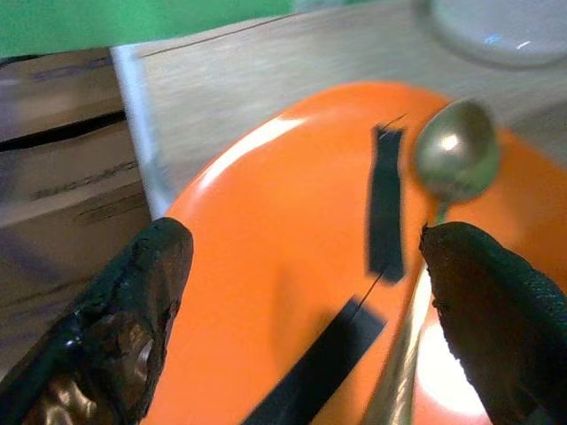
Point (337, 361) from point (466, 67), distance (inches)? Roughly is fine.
Approximately 9 in.
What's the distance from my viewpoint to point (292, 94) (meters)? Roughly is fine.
Point (292, 94) sits about 0.23 m away.
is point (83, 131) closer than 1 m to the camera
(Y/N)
Y.
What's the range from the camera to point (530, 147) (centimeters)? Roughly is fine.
Roughly 18 cm.
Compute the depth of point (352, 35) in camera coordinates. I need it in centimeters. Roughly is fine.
About 27 cm from the camera.
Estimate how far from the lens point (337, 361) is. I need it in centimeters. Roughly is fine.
Roughly 13 cm.
